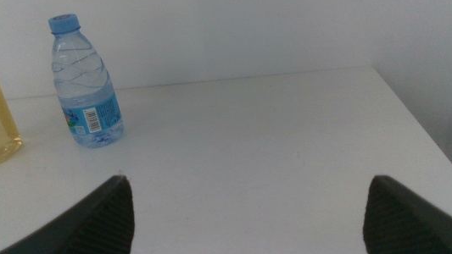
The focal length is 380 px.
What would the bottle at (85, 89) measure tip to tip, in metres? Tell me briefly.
Around 0.167 metres long.

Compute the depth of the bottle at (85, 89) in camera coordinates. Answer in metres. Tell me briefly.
It's about 0.463 metres away.

